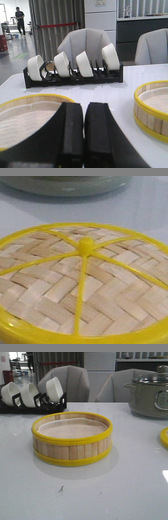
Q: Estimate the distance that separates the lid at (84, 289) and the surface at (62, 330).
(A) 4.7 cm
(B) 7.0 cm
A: (A) 4.7 cm
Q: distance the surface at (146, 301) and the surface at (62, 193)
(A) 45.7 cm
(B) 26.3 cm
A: (B) 26.3 cm
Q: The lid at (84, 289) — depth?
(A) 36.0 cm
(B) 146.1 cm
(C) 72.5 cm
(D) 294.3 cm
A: (A) 36.0 cm
